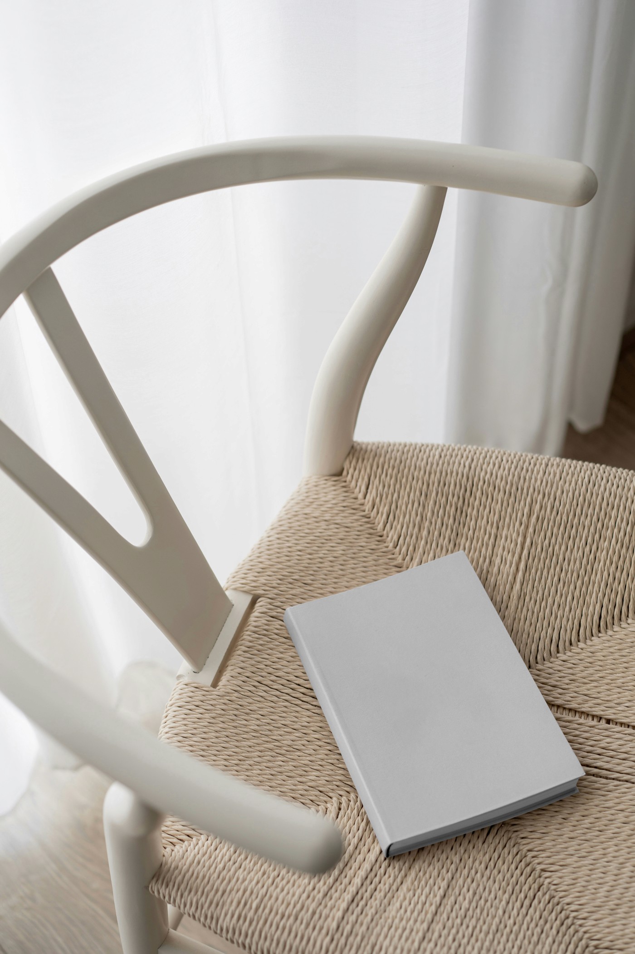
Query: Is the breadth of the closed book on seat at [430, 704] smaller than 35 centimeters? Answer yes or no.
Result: yes
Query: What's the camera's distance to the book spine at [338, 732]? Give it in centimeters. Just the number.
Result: 100.9
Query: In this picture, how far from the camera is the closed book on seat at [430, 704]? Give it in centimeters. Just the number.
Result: 102.2
